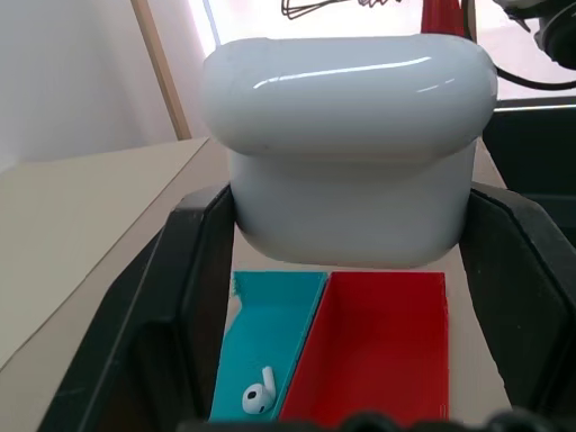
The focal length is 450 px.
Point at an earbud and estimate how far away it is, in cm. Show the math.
Position in the image: (260, 396)
Opposite edges: (246, 390), (275, 390)
Span in pixels = 275 − 246 = 29 px
Physical span ≈ 1.6 cm
Depth = focal length × physical span ÷ span in pixels = 450 × 1.6 ÷ 29 = 24.8 cm
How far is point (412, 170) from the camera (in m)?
0.084
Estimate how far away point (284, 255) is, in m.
0.098
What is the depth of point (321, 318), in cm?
26.9
